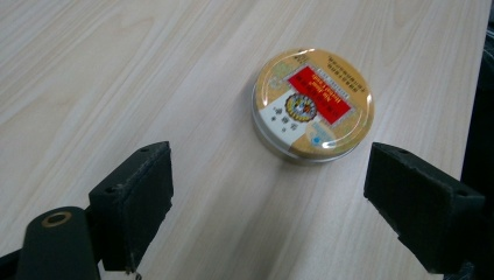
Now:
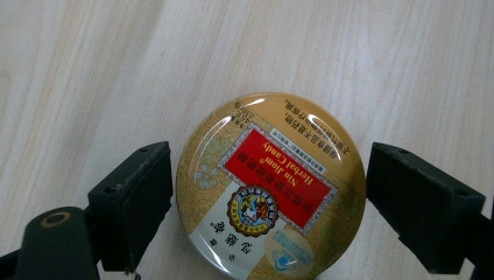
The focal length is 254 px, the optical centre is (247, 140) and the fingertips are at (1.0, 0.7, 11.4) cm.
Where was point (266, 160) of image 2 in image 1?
[313, 83]
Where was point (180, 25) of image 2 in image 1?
[263, 17]
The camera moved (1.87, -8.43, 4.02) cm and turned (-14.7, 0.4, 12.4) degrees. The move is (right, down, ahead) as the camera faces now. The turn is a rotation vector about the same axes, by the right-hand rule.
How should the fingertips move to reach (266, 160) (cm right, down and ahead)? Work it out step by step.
Match in image 1: (313, 83)
Lens distortion: small
With the camera's turn undone = (313, 83) rotated by (14.7, -0.4, -12.4) degrees = (295, -5)
Shift in y = -5 - 160 = -165 px
Pixels from centre = -5 - 140 = -145 px
Depth = (focal length × move down - pixels from centre × move ahead) / shift = (254 × (-8.43) - (-145) × 4.02) / (-165) = (-2141.22 - (-582.9)) / (-165) = -1558.32 / (-165) = 9.4 cm
Right of the camera = (x - centre x) × depth / focal length = (266 - 247) × 9.4 / 254 = 0.7 cm
Down from the camera = (y - centre y) × depth / focal length = (160 - 140) × 9.4 / 254 = 0.7 cm
Offset = (right, down, depth) - fingertips = (0.7, 0.7, 9.4) - (1.0, 0.7, 11.4) = (-0.3, 0.0, -2.0) cm
Between the fingers? yes
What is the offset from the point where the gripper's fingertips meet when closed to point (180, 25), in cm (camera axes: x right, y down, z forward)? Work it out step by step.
Match in image 1: (263, 17)
Lens distortion: small
With the camera's turn undone = (263, 17) rotated by (14.7, -0.4, -12.4) degrees = (224, -77)
Shift in y = -77 - 25 = -102 px
Pixels from centre = -77 - 140 = -217 px
Depth = (focal length × move down - pixels from centre × move ahead) / shift = (254 × (-8.43) - (-217) × 4.02) / (-102) = (-2141.22 - (-872.34)) / (-102) = -1268.88 / (-102) = 12.4 cm
Right of the camera = (x - centre x) × depth / focal length = (180 - 247) × 12.4 / 254 = -3.3 cm
Down from the camera = (y - centre y) × depth / focal length = (25 - 140) × 12.4 / 254 = -5.6 cm
Offset = (right, down, depth) - fingertips = (-3.3, -5.6, 12.4) - (1.0, 0.7, 11.4) = (-4.3, -6.3, 1.0) cm
Between the fingers? no
